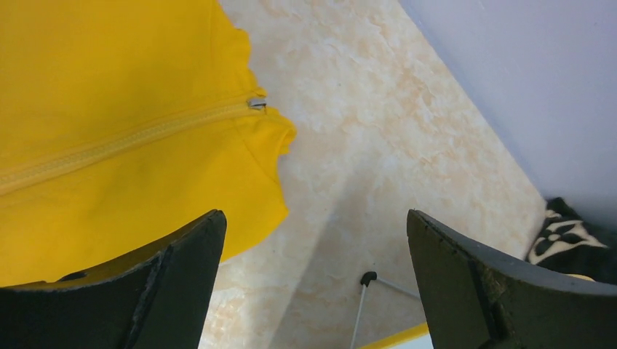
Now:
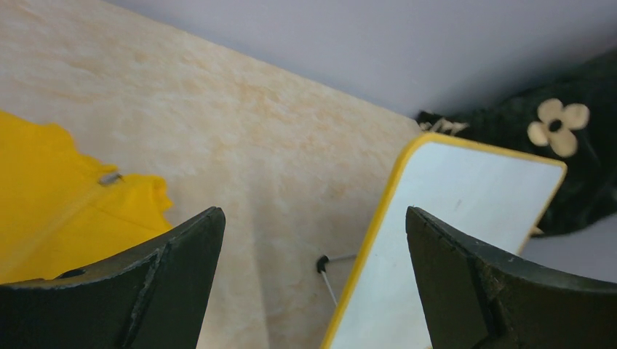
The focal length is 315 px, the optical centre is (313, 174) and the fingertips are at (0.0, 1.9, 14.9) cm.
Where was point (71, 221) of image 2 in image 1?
[210, 124]
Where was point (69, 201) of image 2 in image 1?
[218, 104]
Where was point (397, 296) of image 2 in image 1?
out of view
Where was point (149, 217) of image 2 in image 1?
[267, 158]
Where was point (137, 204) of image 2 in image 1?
[265, 141]
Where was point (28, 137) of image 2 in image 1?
[221, 32]
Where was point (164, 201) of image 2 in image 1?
[284, 147]
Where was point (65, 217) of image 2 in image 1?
[208, 119]
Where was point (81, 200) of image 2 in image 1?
[226, 110]
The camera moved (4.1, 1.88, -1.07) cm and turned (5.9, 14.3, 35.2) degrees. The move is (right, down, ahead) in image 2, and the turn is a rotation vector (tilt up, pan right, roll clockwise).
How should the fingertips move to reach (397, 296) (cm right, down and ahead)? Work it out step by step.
In image 1: out of view, so can't triangulate
Depth by eye: about 28.5 cm
Right of the camera = (x - centre x) * depth / focal length = (397 - 313) * 28.5 / 315 = 7.6 cm
Down from the camera = (y - centre y) * depth / focal length = (296 - 174) * 28.5 / 315 = 11.0 cm
Offset = (right, down, depth) - fingertips = (7.6, 11.0, 28.5) - (0.0, 1.9, 14.9) = (7.6, 9.1, 13.6) cm
Between the fingers? no
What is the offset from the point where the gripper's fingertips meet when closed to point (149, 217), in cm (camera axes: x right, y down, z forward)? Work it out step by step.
In image 1: (267, 158)
Lens distortion: small
Without the rotation = (267, 158) rotated by (-5.9, -14.3, -35.2) degrees = (196, 245)
Disparity in x = 196 - 149 = 47 px
Pixels from centre = 196 - 313 = -117 px
Depth = (focal length * move right - pixels from centre * move ahead) / disparity = (315 * 4.1 - (-117) * (-1.07)) / 47 = (1291.5 - 125.19) / 47 = 1166.31 / 47 = 24.8 cm
Right of the camera = (x - centre x) * depth / focal length = (149 - 313) * 24.8 / 315 = -12.9 cm
Down from the camera = (y - centre y) * depth / focal length = (217 - 174) * 24.8 / 315 = 3.4 cm
Offset = (right, down, depth) - fingertips = (-12.9, 3.4, 24.8) - (0.0, 1.9, 14.9) = (-12.9, 1.5, 9.9) cm
Between the fingers? no
